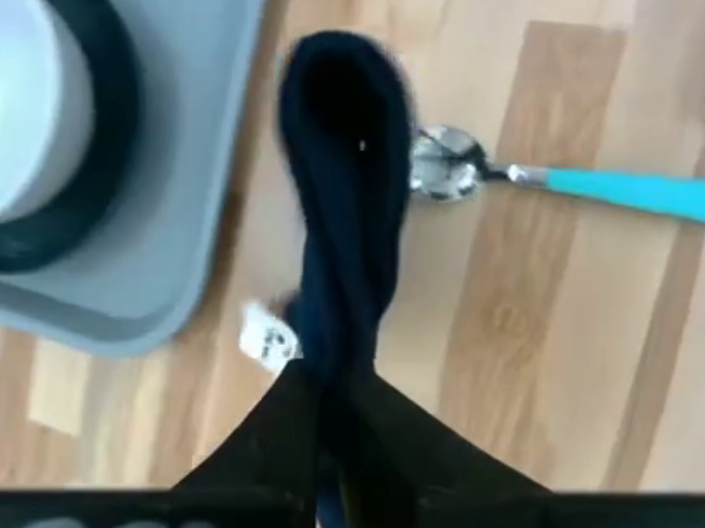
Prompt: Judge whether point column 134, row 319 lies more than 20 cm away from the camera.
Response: Yes.

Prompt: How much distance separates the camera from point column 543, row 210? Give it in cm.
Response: 30.5

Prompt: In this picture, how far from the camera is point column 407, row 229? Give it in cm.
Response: 31.7

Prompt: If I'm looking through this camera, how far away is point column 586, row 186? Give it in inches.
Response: 11.4

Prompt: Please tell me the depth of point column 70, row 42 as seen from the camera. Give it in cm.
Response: 28.6

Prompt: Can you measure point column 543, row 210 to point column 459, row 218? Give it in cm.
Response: 4.1

